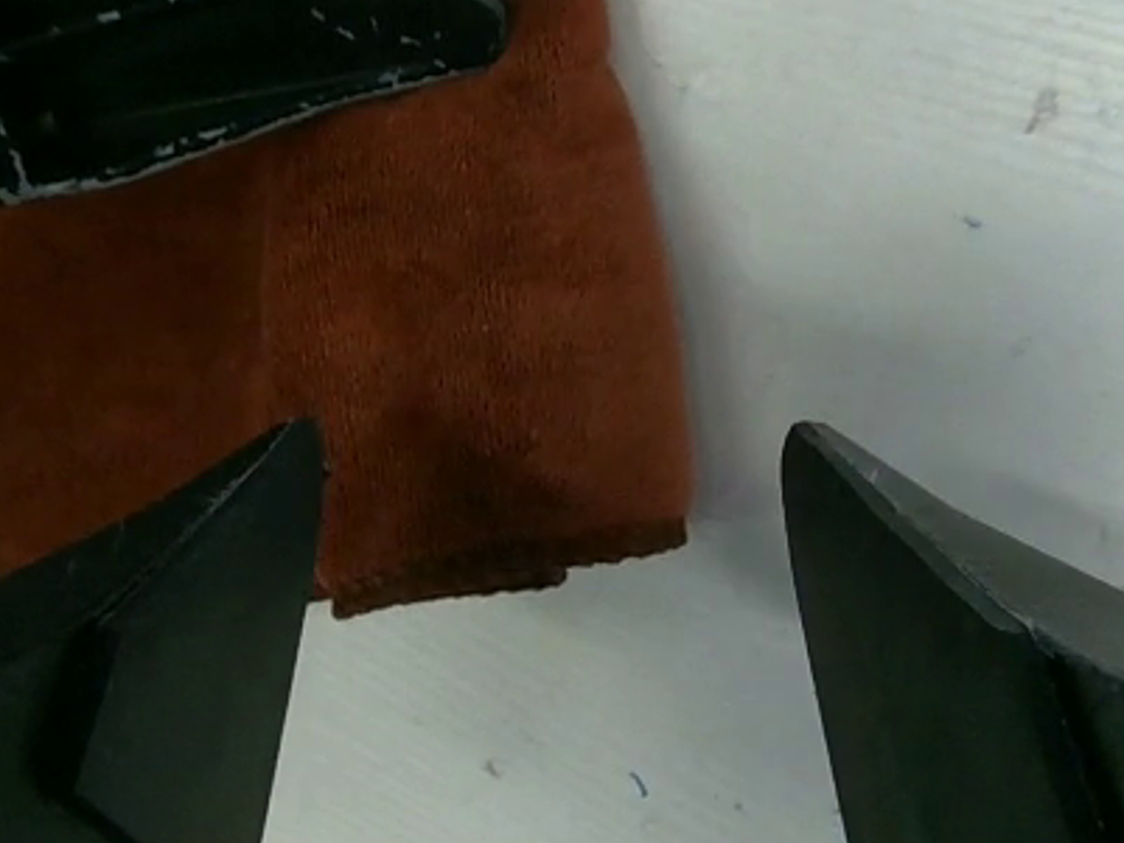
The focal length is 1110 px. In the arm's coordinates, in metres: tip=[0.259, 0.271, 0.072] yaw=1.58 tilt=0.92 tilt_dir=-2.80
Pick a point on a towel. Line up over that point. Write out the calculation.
Towel: at (458, 331)
Where the gripper would land: (637, 420)
Gap right in the picture ≈ -0.030 m
Gap up in the picture ≈ 0.014 m
Picture right, in the arm's axes = (cos(yaw), sin(yaw)) = (cos(1.58), sin(1.58)) = (-0.009, 1.000)
Picture up, in the arm's axes = (-sin(yaw), cos(yaw)) = (-1.000, -0.009)
Move = gap right × picture right + gap up × picture up = -0.030 × (-0.009, 1.000) + 0.014 × (-1.000, -0.009) = (-0.014, -0.030) m
Goal = tip + move = (0.259, 0.271) + (-0.014, -0.030) = (0.245, 0.241) m
Distance to move = √((-0.014)² + (-0.030)²) = 0.033 m
Lined up to begin with (within 0.02 m)? 0.033 ≥ 0.02, so no
